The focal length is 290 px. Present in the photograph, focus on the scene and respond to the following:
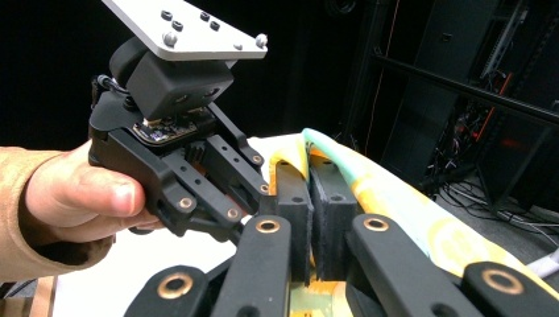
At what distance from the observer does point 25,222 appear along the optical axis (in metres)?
0.186

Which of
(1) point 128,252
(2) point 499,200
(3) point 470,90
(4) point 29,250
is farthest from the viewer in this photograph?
(2) point 499,200

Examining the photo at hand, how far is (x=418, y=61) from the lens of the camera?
1416 millimetres

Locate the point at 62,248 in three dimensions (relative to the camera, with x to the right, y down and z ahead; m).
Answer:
(-0.164, 0.068, 0.216)

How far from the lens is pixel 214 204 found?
0.142 metres

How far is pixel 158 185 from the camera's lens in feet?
0.449

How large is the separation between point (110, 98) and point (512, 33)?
2048 mm

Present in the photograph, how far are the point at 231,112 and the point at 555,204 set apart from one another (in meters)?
1.854

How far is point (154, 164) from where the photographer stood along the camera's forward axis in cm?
13.7

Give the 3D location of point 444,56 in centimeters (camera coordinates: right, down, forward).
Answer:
(77.5, -47.9, 132.1)

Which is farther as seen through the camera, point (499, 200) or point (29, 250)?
point (499, 200)

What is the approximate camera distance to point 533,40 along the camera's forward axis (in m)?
1.488

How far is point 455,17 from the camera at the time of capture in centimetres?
125.2

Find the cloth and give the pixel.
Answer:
(369,178)

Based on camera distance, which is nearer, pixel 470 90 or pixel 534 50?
pixel 470 90

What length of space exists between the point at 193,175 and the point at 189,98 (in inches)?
1.53

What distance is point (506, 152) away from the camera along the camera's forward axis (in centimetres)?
152.2

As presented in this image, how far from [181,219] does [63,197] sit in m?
0.074
